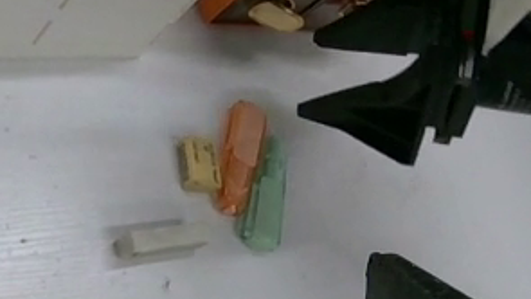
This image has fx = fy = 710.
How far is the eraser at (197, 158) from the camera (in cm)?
44.1
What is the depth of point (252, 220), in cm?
44.7
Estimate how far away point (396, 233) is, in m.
0.540
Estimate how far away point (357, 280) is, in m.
0.496
